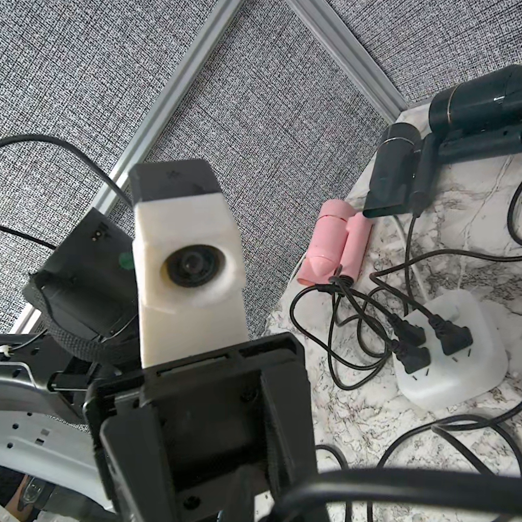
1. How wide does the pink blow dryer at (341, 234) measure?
about 3.7 inches
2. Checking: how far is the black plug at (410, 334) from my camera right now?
about 13.9 inches
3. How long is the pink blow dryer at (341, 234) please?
about 5.6 inches
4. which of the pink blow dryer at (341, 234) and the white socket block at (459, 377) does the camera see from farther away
the pink blow dryer
